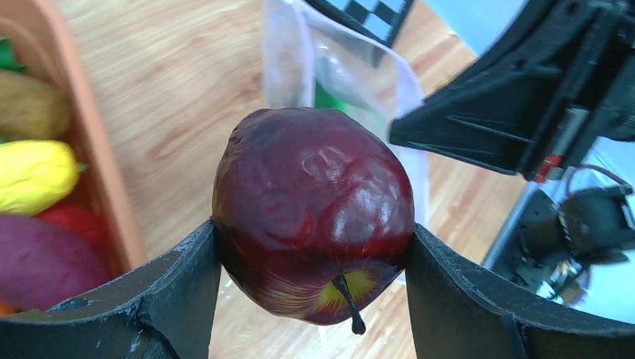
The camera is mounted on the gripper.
1. How far is point (154, 322) from the dark red toy apple at (313, 212)? A rough figure will do.
Around 5 cm, point to point.
2. Which one is less deep in the scene, the dark red toy apple at (313, 212) or point (130, 48)?
The dark red toy apple at (313, 212) is closest.
3. Next, the distance between point (130, 48) and point (136, 277). A rough figure will do.
42 cm
4. What distance separates point (379, 187) from the camera? A rough figure will do.
It's roughly 12 cm from the lens.
5. Along the viewing direction, how far away is point (587, 245)? A rough figure will do.
Somewhere near 45 cm.
6. depth of point (286, 342)
A rough figure will do.
Close to 38 cm.
